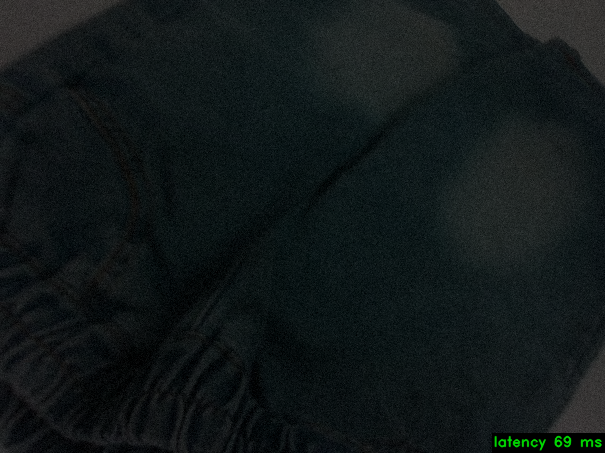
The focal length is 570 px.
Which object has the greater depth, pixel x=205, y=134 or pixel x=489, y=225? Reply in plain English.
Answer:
Between pixel x=205, y=134 and pixel x=489, y=225, the more distant from the lens is pixel x=489, y=225.
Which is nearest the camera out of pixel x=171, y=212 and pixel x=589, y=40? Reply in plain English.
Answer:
When pixel x=171, y=212 and pixel x=589, y=40 are compared by distance to the camera, the closer is pixel x=171, y=212.
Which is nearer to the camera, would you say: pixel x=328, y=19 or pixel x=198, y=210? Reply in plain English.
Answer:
Checking pixel x=328, y=19 against pixel x=198, y=210, the one with less depth is pixel x=198, y=210.
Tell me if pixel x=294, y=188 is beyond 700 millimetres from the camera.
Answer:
No
